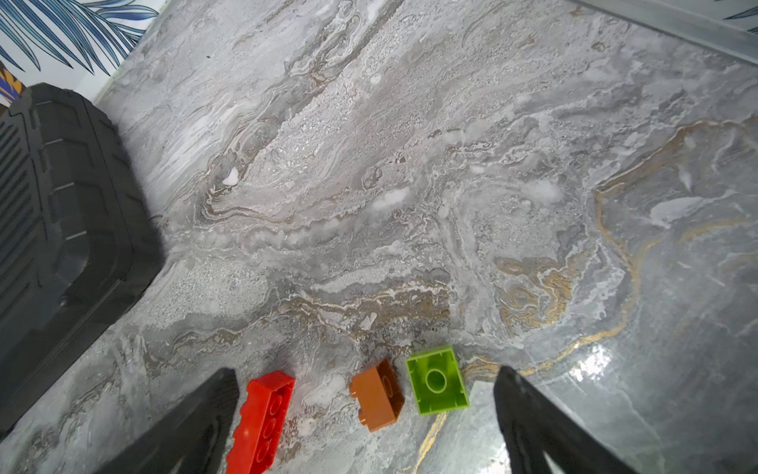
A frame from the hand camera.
tool tip to the lime green cube brick at x=432, y=366 ... 4 in
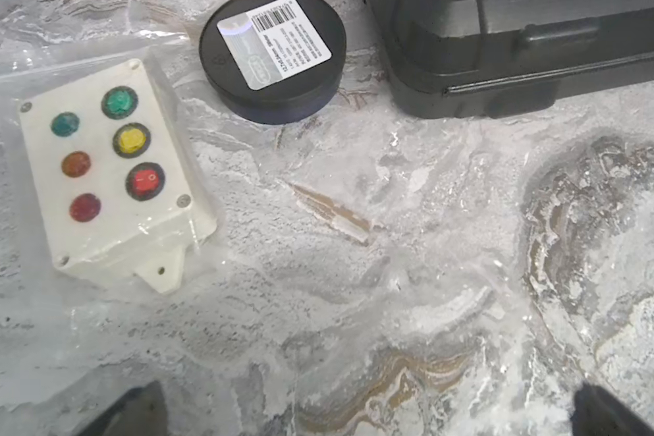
tool tip to the black puck at x=292, y=97 ... 7 in
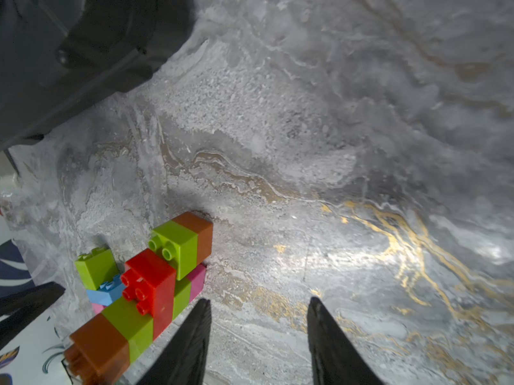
tool tip to the lime green brick at x=133, y=325 ... 4 in
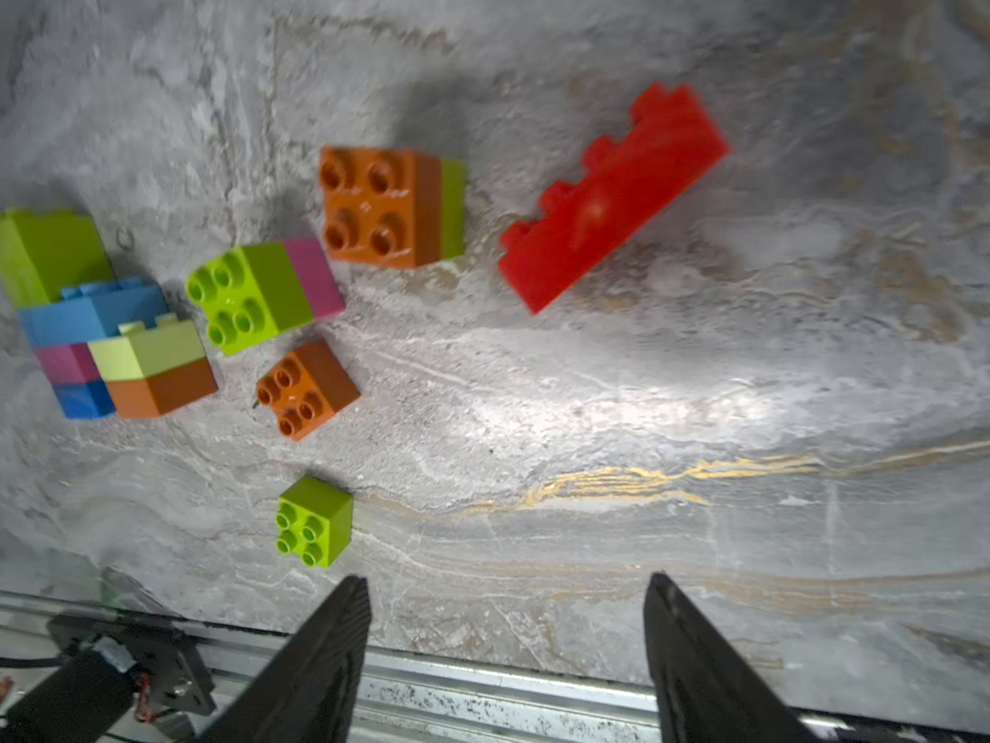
tool tip to the long blue brick at x=95, y=308 ... 9 in
